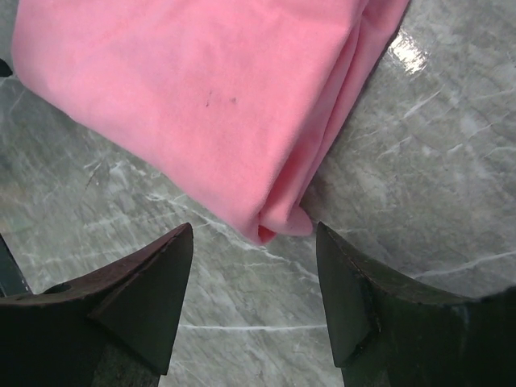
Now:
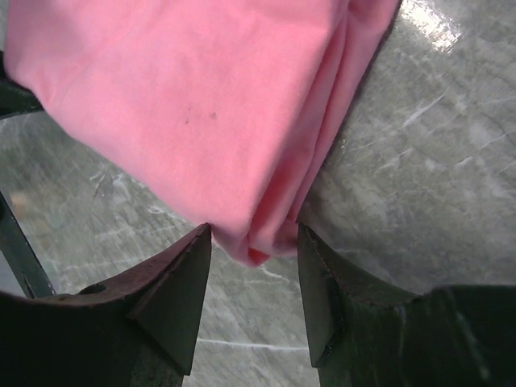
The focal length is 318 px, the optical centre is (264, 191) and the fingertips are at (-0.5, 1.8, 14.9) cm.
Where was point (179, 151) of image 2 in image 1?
[198, 132]
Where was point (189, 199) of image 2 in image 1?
[205, 176]
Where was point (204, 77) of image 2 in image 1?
[226, 65]
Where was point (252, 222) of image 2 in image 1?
[268, 197]
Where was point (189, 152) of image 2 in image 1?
[208, 133]
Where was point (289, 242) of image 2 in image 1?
[294, 222]
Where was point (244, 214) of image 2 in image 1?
[262, 189]
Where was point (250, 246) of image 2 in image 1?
[260, 223]
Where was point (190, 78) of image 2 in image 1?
[213, 65]
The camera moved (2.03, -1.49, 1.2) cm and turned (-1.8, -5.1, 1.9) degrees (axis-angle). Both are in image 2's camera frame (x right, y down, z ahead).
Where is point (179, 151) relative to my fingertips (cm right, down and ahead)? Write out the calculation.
In image 1: (198, 132)
Lens distortion: small
Corrected for the turn = (198, 132) rotated by (1.8, 5.1, -1.9) degrees = (225, 124)
Shift in x = 225 − 179 = 46 px
Pixels from centre = 225 − 264 = -39 px
Depth = (focal length × move right − pixels from centre × move ahead) ÷ shift = (318 × 2.03 − (-39) × 1.2) ÷ 46 = (645.54 − (-46.8)) ÷ 46 = 692.34 ÷ 46 = 15.1 cm
Right of the camera = (x − centre x) × depth ÷ focal length = (179 − 264) × 15.1 ÷ 318 = -4.0 cm
Down from the camera = (y − centre y) × depth ÷ focal length = (151 − 191) × 15.1 ÷ 318 = -1.9 cm
Offset = (right, down, depth) − fingertips = (-4.0, -1.9, 15.1) − (-0.5, 1.8, 14.9) = (-3.5, -3.7, 0.2) cm
Is that point where the fingertips would close? no
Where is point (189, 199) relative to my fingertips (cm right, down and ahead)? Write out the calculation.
In image 1: (205, 176)
Lens distortion: small
Corrected for the turn = (205, 176) rotated by (1.8, 5.1, -1.9) degrees = (233, 168)
Shift in x = 233 − 189 = 44 px
Pixels from centre = 233 − 264 = -31 px
Depth = (focal length × move right − pixels from centre × move ahead) ÷ shift = (318 × 2.03 − (-31) × 1.2) ÷ 44 = (645.54 − (-37.2)) ÷ 44 = 682.74 ÷ 44 = 15.5 cm
Right of the camera = (x − centre x) × depth ÷ focal length = (189 − 264) × 15.5 ÷ 318 = -3.7 cm
Down from the camera = (y − centre y) × depth ÷ focal length = (199 − 191) × 15.5 ÷ 318 = 0.4 cm
Offset = (right, down, depth) − fingertips = (-3.7, 0.4, 15.5) − (-0.5, 1.8, 14.9) = (-3.2, -1.4, 0.6) cm
Is that point where the fingertips would close? maybe
